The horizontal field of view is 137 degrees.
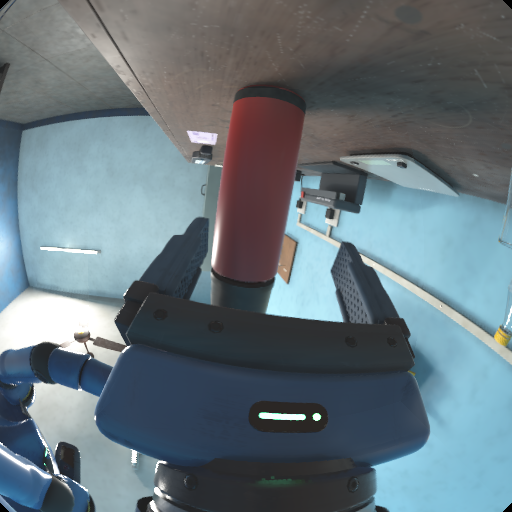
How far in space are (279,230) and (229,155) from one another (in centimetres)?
8.7

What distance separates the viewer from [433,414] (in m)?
0.281

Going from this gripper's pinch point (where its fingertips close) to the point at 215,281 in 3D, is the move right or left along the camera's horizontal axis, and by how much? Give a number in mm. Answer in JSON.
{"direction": "left", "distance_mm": 56}

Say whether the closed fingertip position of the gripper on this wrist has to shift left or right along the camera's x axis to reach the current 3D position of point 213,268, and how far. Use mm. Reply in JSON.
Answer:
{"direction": "left", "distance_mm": 58}

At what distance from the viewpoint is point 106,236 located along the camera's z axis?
8.255 ft

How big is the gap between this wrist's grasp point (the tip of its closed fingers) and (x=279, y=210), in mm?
57

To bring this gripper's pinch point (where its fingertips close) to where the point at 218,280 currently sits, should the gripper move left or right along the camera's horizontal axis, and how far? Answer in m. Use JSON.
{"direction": "left", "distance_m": 0.052}

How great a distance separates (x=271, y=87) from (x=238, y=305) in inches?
8.55

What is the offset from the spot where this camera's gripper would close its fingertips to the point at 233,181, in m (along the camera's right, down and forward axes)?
(-0.033, -0.060, 0.033)

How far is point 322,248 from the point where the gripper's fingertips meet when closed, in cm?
76.2

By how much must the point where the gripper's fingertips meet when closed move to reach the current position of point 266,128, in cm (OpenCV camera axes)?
(-0.4, -10.4, 1.1)

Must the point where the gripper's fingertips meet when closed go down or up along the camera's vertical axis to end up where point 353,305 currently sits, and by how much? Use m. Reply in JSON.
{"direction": "down", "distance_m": 0.035}

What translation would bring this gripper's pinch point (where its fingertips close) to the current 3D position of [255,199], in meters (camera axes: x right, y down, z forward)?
(-0.013, -0.043, 0.032)

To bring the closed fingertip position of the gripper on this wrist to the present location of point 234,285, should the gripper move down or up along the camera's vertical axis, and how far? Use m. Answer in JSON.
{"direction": "down", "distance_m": 0.037}

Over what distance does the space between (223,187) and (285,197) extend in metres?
0.060

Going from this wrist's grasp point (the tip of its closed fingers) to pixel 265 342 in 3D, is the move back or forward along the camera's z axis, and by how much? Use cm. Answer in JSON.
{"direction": "back", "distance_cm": 9.5}

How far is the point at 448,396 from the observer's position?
0.264 meters

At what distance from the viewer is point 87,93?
51.38 inches

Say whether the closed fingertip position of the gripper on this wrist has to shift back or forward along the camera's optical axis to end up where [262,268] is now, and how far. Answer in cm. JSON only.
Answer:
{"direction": "forward", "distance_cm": 5.7}

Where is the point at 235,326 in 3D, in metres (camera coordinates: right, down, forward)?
(-0.006, 0.021, 0.061)
